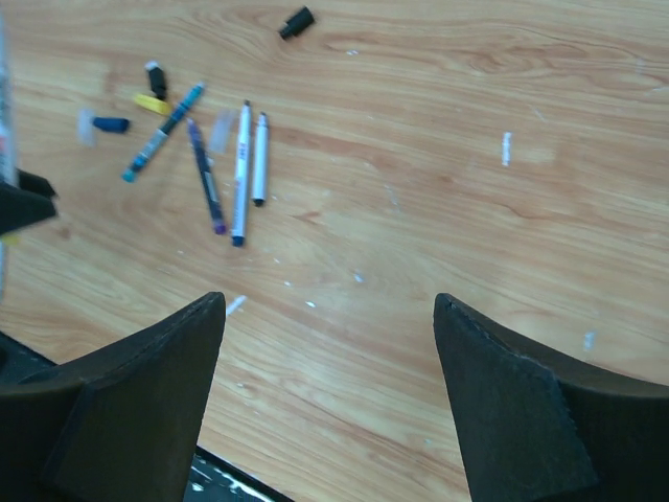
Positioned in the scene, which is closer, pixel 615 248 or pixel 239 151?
pixel 615 248

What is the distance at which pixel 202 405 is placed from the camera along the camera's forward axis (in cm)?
12.6

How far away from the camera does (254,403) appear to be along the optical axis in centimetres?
31.7

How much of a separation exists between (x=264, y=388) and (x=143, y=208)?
20.6 cm

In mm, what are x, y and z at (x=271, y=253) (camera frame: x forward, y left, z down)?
(337, 50, 4)

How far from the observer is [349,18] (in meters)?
0.36

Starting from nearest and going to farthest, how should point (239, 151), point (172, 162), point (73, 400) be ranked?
point (73, 400) < point (239, 151) < point (172, 162)

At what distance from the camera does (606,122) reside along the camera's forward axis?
11.06 inches

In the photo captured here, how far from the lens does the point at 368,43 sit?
348 mm

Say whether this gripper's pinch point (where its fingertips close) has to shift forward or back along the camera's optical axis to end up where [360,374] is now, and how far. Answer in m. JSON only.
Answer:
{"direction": "forward", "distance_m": 0.149}

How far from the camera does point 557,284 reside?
0.888 ft

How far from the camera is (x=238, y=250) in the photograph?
34.7 centimetres

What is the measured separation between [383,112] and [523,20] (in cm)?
12.7

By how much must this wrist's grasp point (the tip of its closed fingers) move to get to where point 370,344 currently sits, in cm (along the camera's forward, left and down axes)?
(15.1, -3.5, 5.1)

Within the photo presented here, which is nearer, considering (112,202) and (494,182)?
(494,182)

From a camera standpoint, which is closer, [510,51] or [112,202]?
[510,51]

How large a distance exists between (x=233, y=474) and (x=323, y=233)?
0.20 meters

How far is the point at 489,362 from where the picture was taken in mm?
98

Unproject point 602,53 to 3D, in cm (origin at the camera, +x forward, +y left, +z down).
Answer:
(29.0, -19.6, -14.0)

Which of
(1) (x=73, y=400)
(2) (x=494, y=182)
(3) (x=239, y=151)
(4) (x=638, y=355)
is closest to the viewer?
(1) (x=73, y=400)

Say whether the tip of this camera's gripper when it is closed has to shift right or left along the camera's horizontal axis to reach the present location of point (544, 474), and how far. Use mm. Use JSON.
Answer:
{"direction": "right", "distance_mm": 46}

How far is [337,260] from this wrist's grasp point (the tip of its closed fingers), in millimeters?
171

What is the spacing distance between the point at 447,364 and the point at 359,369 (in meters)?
0.17

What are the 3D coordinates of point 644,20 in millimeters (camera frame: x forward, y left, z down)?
(287, -222, -162)

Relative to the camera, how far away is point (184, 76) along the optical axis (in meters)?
0.40

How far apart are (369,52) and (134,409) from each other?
33.9 centimetres

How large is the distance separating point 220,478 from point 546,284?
282 millimetres
